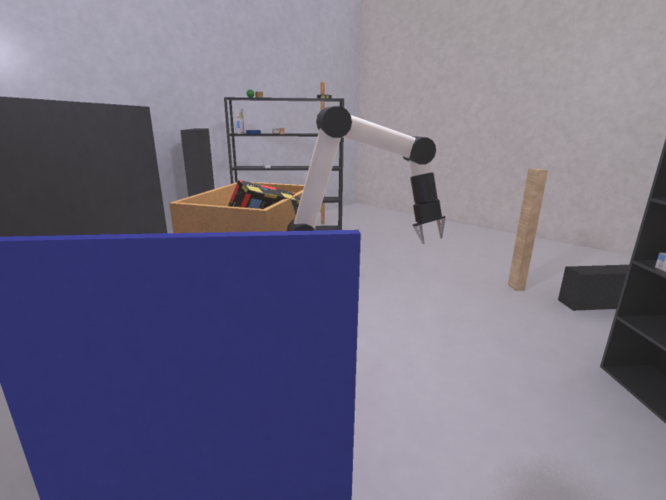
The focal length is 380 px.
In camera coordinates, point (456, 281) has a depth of 2.8 meters.
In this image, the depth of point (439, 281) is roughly 2.8 meters.
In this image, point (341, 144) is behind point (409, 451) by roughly 1.4 meters.
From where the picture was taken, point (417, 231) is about 1.1 meters away.
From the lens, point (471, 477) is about 1.3 meters away.
